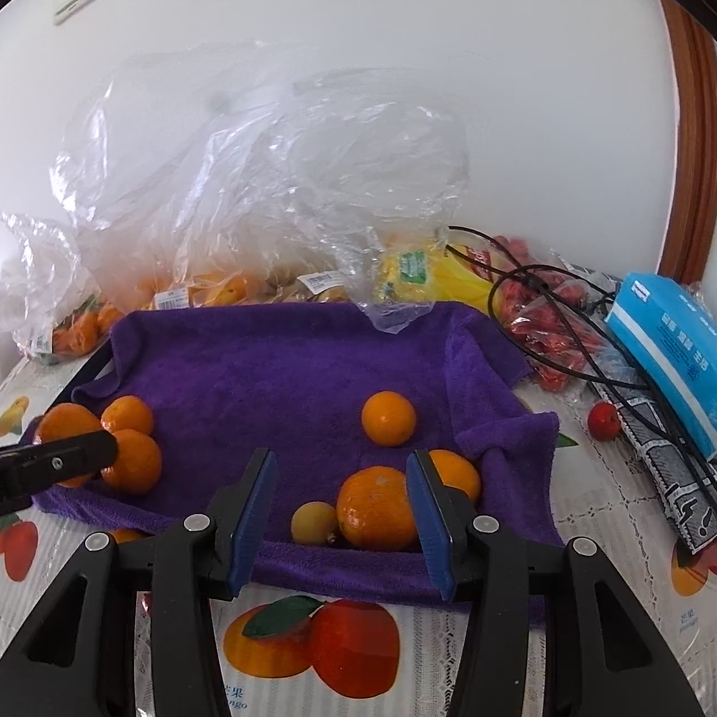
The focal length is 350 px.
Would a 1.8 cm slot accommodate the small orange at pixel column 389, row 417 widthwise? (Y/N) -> N.
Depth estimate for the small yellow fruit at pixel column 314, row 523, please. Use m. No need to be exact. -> About 0.15 m.
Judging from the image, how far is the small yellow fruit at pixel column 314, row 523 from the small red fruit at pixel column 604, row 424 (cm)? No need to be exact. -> About 20 cm.
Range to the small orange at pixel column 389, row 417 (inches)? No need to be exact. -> About 8 in.
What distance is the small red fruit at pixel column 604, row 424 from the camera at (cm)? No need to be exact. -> About 18 cm.
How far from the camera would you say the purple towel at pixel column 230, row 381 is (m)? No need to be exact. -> About 0.27 m.
